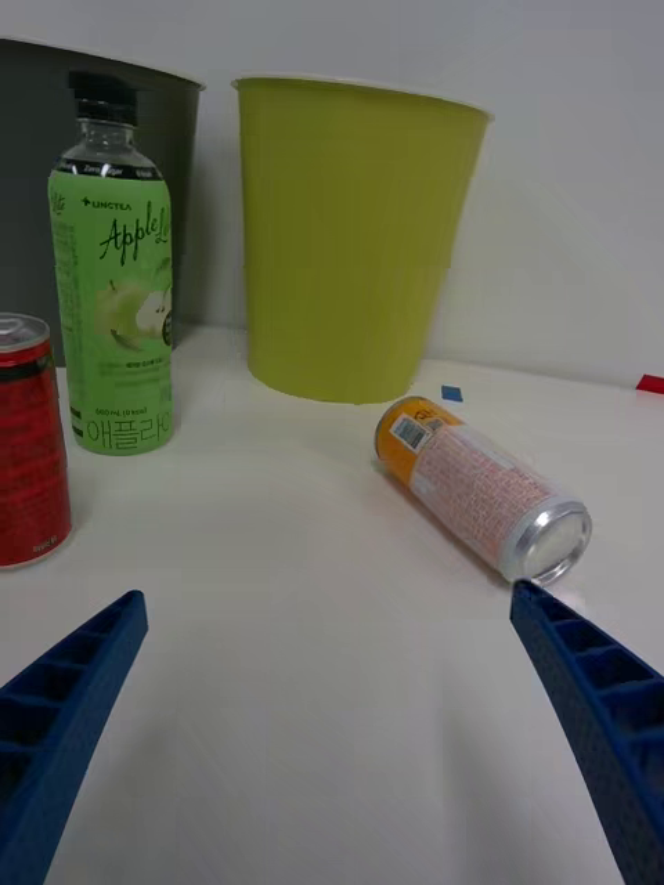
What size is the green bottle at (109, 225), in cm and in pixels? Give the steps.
Real size ≈ 20.4 cm
Edges: (104, 76), (118, 454)
Size in pixels = sqrt((118 - 104)^2 + (454 - 76)^2) = 378 px
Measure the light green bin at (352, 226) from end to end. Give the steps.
Real size ≈ 22.6 cm
Edges: (320, 398), (365, 86)
Size in pixels = sqrt((365 - 320)^2 + (398 - 86)^2) = 315 px
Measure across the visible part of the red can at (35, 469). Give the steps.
Real size ≈ 10.9 cm
Edges: (35, 318), (35, 560)
Size in pixels = 560 - 318 = 242 px
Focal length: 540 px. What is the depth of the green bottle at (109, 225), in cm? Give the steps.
Depth = focal length * real size / size in pixels = 540 * 20.4 / 378 = 29.1 cm
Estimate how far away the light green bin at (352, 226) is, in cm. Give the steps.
Depth = focal length * real size / size in pixels = 540 * 22.6 / 315 = 38.7 cm
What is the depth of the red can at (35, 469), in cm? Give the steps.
Depth = focal length * real size / size in pixels = 540 * 10.9 / 242 = 24.3 cm
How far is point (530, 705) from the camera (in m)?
0.22
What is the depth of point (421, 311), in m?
0.46
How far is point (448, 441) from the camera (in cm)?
30.6
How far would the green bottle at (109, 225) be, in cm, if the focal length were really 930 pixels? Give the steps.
Depth = focal length * real size / size in pixels = 930 * 20.4 / 378 = 50.2 cm
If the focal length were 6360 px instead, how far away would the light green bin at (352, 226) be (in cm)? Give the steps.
Depth = focal length * real size / size in pixels = 6360 * 22.6 / 315 = 456.3 cm
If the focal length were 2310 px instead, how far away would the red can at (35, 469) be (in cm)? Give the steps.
Depth = focal length * real size / size in pixels = 2310 * 10.9 / 242 = 104.0 cm
